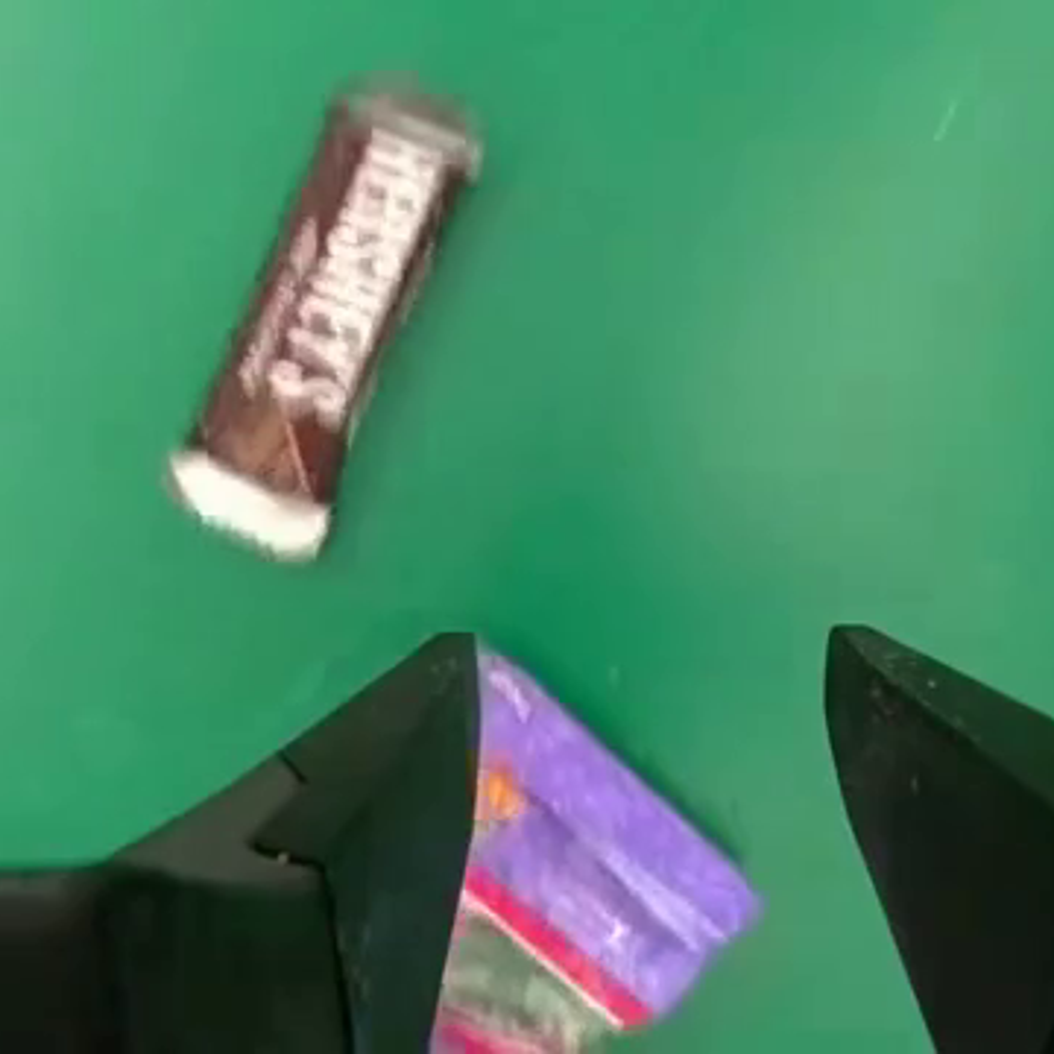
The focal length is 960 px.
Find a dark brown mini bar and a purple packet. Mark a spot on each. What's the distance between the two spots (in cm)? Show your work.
Dark brown mini bar: at (320, 317), depth ≈ 17.2 cm
Purple packet: at (575, 882), depth ≈ 16.6 cm
Difference in the image plane ≈ 11.0 cm
Depth difference = 17.2 - 16.6 = 0.6 cm
Total distance = sqrt(difference in the image plane^2 + depth difference^2) = sqrt(11.0^2 + 0.6^2) = 11.0 cm
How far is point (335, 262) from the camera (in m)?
0.172
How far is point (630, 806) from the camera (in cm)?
16.8
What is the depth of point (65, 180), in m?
0.182
